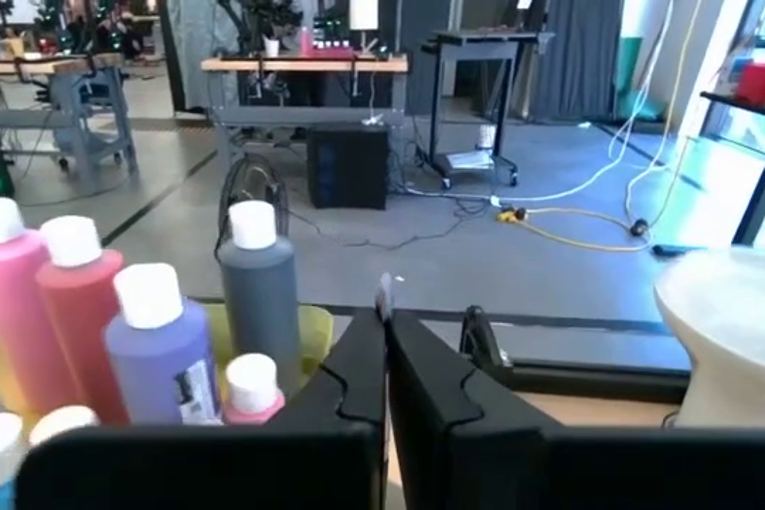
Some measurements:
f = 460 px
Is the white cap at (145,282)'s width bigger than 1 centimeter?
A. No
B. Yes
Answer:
B.
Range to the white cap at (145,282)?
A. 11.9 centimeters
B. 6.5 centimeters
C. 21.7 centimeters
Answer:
C.
